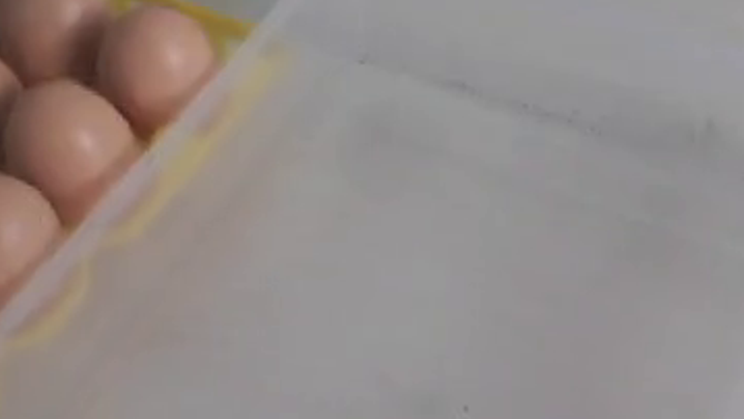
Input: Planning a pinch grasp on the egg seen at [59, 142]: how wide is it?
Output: roughly 0.039 meters
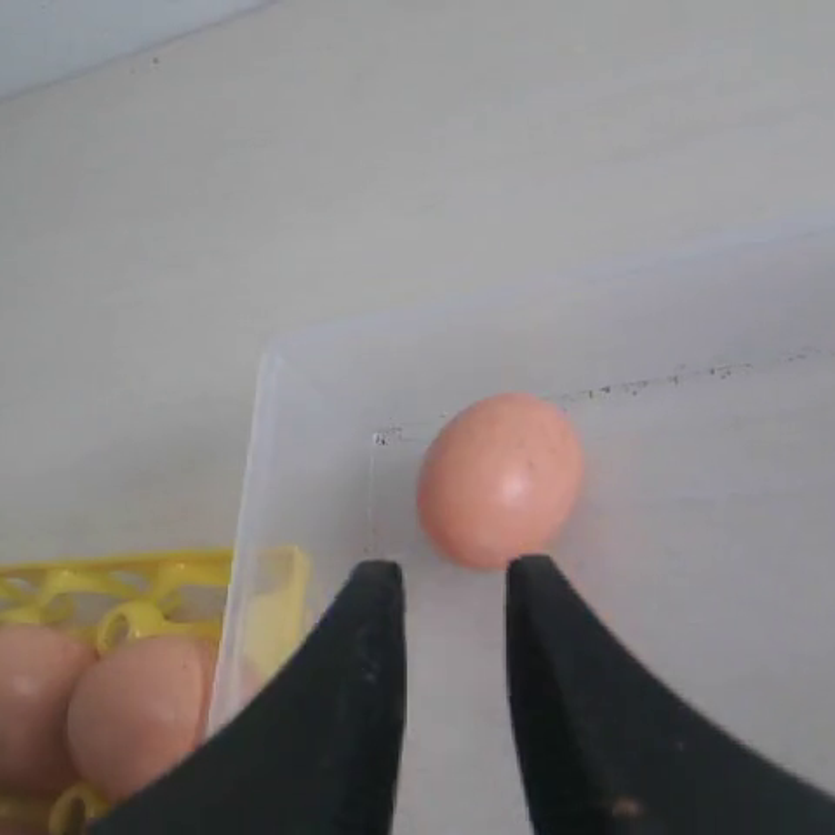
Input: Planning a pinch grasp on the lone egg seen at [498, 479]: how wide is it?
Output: roughly 0.046 meters
